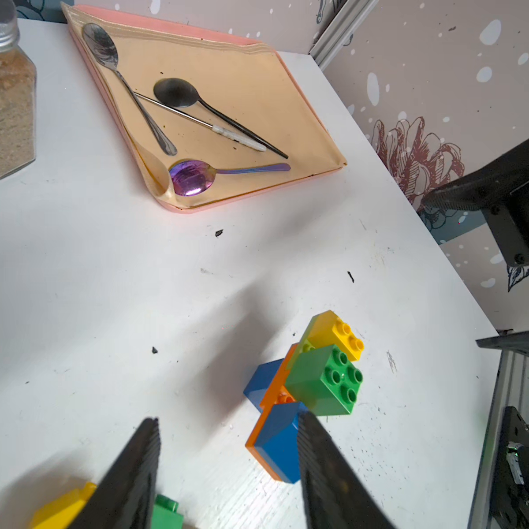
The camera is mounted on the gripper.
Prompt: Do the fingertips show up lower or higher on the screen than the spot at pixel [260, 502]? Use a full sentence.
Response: The fingertips are higher in the frame.

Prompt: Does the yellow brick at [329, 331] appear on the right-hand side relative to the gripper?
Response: yes

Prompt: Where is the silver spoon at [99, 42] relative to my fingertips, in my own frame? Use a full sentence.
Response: Your fingertips get to the silver spoon at [99, 42] if you move the hand 139 mm to the left, 139 mm up and 332 mm forward.

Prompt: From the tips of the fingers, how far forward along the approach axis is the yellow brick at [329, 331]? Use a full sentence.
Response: Moving straight along its axis, the tool tip reaches the level of the yellow brick at [329, 331] after 116 mm.

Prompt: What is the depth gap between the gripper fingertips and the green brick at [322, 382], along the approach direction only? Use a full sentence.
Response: To be level with the green brick at [322, 382], the gripper must still advance 75 mm.

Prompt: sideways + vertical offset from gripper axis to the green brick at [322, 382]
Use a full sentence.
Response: In the gripper's own frame, pointing the fingers straight at the green brick at [322, 382] calls for a shift of 63 mm to the right and 66 mm down.

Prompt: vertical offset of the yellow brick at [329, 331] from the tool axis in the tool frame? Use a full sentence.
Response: For the arm to point straight at the yellow brick at [329, 331], its up/down shift in gripper coordinates is 60 mm down.

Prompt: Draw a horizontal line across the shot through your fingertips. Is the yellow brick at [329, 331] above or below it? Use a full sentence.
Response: The yellow brick at [329, 331] appears above the fingertips in the shot.

